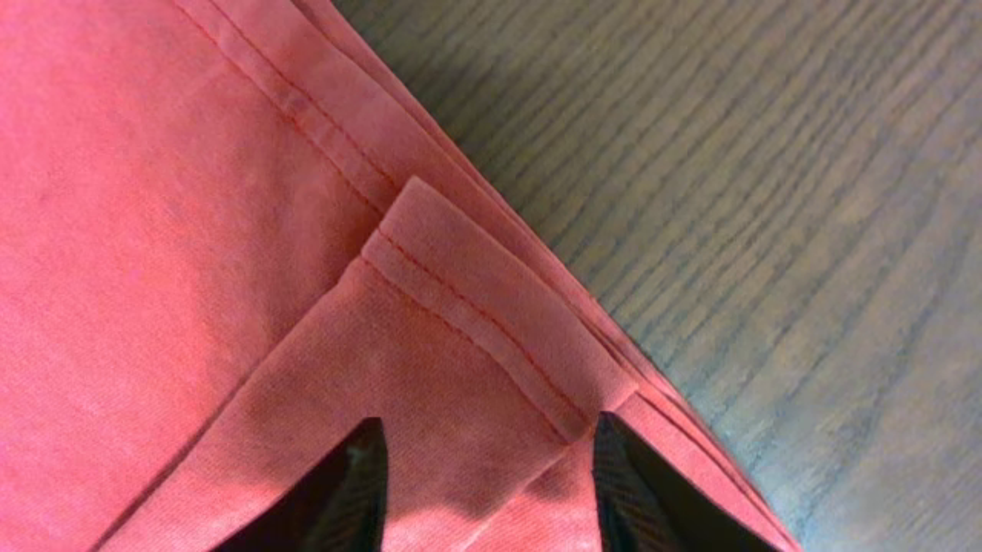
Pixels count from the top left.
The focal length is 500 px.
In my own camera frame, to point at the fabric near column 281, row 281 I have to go up.
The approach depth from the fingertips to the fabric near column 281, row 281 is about 1.1 inches.
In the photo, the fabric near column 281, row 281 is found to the left of the gripper.
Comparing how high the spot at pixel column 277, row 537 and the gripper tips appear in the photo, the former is lower.
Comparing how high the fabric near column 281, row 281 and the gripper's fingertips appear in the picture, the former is higher.
